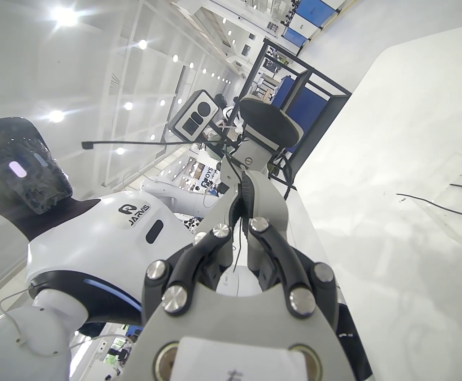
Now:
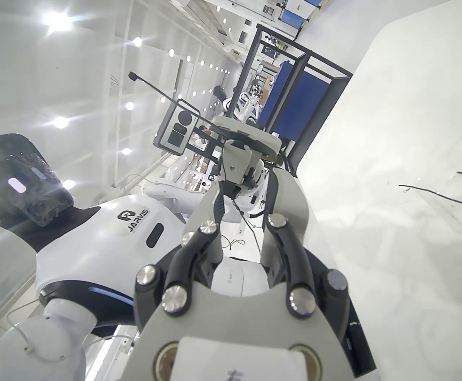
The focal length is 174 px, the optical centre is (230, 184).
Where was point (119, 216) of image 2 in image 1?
[120, 209]
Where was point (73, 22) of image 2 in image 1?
[80, 18]
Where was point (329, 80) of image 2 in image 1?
[327, 98]
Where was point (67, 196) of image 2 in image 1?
[67, 186]
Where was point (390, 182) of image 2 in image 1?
[386, 192]
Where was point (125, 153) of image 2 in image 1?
[118, 152]
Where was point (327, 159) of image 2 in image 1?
[325, 170]
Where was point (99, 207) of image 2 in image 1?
[99, 200]
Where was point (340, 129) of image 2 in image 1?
[338, 142]
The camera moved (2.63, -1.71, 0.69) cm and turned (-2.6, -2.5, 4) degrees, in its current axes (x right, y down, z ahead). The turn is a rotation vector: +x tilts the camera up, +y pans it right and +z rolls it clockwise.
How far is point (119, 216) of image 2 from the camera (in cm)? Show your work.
In image 1: (120, 209)
Lens distortion: small
Corrected for the turn = (120, 209) rotated by (2.6, 2.5, -4) degrees = (133, 208)
Disparity in x = 133 - 119 = 14 px
Pixels from centre = 133 - 230 = -97 px
Depth = (focal length · move right - pixels from centre · move ahead) / disparity = (174 · 2.63 - (-97) · 0.69) / 14 = (457.62 - (-66.93)) / 14 = 524.55 / 14 = 37.5 cm
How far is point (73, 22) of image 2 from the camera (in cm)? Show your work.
In image 1: (80, 18)
Lens distortion: too large to triangulate
Depth by eye ≈ 240.8 cm
